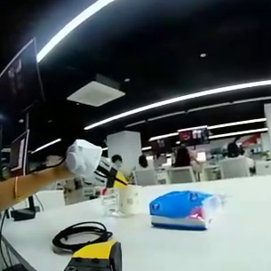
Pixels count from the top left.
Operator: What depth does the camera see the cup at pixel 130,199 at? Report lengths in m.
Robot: 0.528 metres
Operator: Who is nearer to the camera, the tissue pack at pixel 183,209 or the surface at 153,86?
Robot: The tissue pack at pixel 183,209
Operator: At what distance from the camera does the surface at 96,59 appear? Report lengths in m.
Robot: 3.453 metres
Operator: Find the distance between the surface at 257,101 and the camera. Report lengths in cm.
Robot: 483.6 centimetres
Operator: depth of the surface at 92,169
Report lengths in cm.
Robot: 40.2 centimetres
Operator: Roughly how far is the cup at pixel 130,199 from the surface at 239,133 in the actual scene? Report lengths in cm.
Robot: 534.8 centimetres
